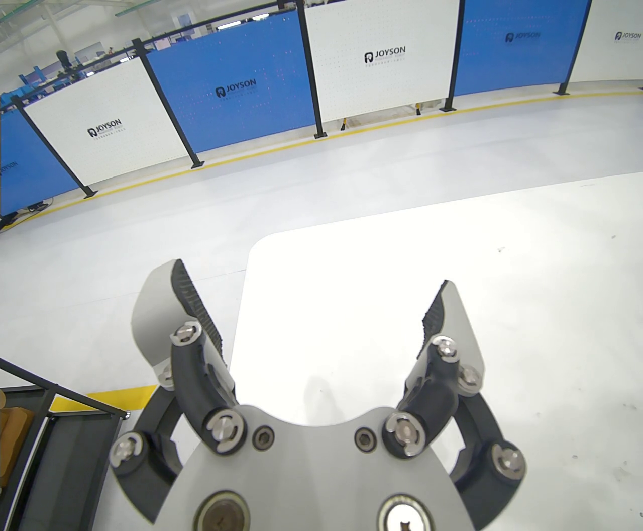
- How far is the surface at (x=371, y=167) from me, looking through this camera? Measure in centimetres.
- approximately 197.6 centimetres
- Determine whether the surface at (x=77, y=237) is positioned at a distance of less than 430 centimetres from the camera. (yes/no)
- yes
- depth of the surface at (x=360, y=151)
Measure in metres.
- approximately 2.200 metres
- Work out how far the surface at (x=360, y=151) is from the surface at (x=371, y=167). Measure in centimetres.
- approximately 33.8 centimetres
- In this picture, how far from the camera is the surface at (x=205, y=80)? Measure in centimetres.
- approximately 214.6 centimetres
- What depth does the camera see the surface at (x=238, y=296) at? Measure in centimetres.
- approximately 128.2 centimetres
